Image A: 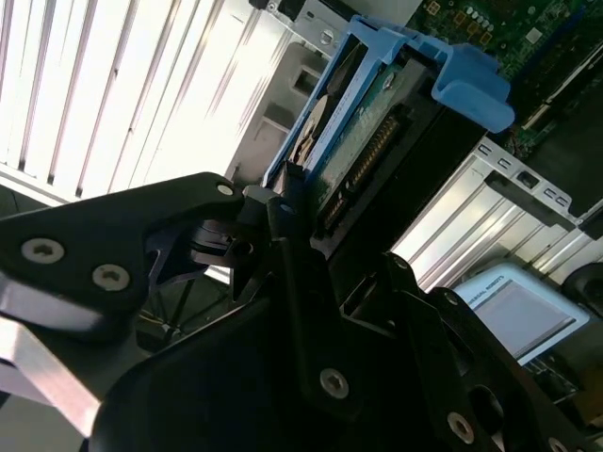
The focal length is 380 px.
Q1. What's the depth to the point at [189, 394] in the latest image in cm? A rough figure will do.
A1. around 6 cm

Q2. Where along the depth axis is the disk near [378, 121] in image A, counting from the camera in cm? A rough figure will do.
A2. around 12 cm

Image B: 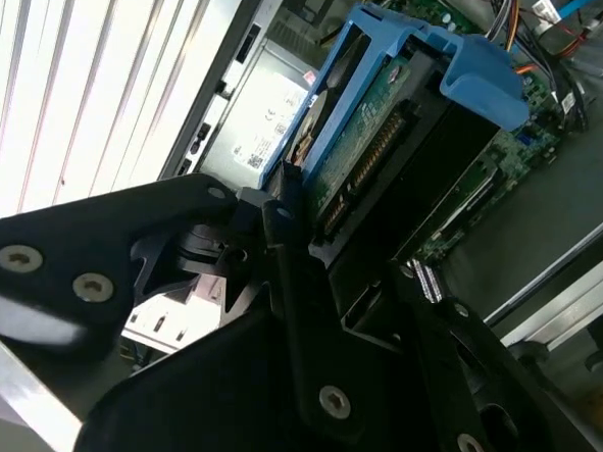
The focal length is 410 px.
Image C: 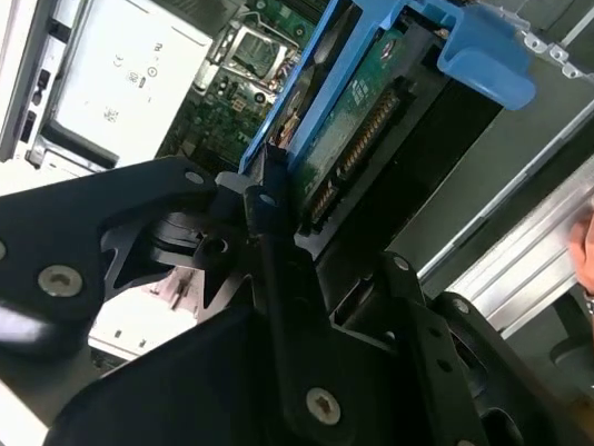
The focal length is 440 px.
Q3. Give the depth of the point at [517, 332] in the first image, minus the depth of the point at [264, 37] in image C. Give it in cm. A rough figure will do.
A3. 21 cm

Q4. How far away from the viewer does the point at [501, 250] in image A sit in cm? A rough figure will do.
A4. around 56 cm

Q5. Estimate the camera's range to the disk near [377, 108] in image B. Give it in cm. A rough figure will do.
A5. around 13 cm

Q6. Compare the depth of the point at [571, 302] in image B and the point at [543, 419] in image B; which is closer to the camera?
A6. the point at [543, 419] in image B

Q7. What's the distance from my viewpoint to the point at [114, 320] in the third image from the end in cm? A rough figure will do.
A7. around 6 cm

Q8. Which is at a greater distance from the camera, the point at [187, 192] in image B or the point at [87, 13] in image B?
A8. the point at [87, 13] in image B

